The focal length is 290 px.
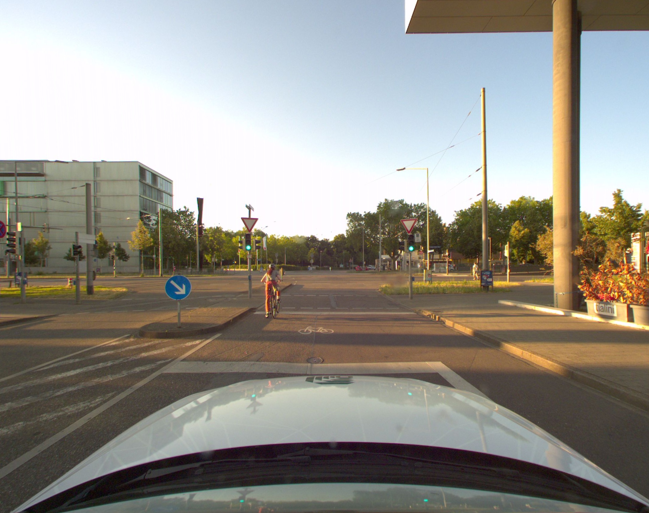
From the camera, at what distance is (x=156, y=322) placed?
7618mm

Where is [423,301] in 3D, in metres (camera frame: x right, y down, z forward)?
(4.45, 2.01, 12.93)

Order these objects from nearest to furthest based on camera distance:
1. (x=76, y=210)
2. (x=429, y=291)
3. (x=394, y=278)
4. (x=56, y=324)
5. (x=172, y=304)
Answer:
(x=56, y=324), (x=172, y=304), (x=429, y=291), (x=394, y=278), (x=76, y=210)

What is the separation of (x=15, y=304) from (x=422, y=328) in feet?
60.3

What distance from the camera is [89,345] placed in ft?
19.8

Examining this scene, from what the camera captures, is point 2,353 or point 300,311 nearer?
point 2,353

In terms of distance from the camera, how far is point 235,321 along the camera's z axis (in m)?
8.32

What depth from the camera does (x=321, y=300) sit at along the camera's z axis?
13.5 m

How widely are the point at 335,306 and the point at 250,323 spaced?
4.33 m

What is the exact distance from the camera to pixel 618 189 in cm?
2264

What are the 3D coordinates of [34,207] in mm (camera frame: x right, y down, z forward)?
(-68833, -11510, 69227)

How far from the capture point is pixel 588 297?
7.64 meters

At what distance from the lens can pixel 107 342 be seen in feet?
20.3

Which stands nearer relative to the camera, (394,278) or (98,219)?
(394,278)

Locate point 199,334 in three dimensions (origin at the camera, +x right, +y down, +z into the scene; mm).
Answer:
(-2908, 1804, 6695)

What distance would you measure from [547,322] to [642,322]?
167 cm

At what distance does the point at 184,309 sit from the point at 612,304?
513 inches

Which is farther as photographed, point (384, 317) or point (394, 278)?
point (394, 278)

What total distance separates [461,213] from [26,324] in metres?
77.5

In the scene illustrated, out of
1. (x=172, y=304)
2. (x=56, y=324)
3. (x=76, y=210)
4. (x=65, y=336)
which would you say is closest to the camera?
(x=65, y=336)

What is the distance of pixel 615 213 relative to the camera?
73.8ft

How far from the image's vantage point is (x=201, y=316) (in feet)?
28.3

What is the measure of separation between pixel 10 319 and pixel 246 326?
842cm
